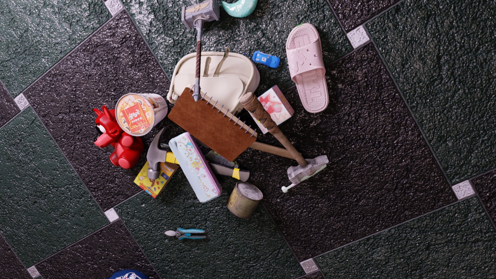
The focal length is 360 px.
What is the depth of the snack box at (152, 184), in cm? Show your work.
Edge pixels: (176, 164), (152, 197)
True size ≈ 13.2 cm
Size in pixels = √((176 - 152)² + (197 - 164)²) = 41 px
Depth = focal length · true size / size in pixels = 360 · 13.2 / 41 = 115.9 cm
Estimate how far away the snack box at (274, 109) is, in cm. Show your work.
Edge pixels: (254, 120), (286, 98)
True size ≈ 10.7 cm
Size in pixels = √((286 - 254)² + (120 - 98)²) = 39 px
Depth = focal length · true size / size in pixels = 360 · 10.7 / 39 = 98.8 cm
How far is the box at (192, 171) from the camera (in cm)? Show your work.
Edge pixels: (177, 135), (212, 199)
True size ≈ 21.3 cm
Size in pixels = √((212 - 177)² + (199 - 135)²) = 73 px
Depth = focal length · true size / size in pixels = 360 · 21.3 / 73 = 105.0 cm
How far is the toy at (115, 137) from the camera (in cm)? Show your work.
Edge pixels: (93, 109), (138, 159)
True size ≈ 20.8 cm
Size in pixels = √((138 - 93)² + (159 - 109)²) = 67 px
Depth = focal length · true size / size in pixels = 360 · 20.8 / 67 = 111.8 cm
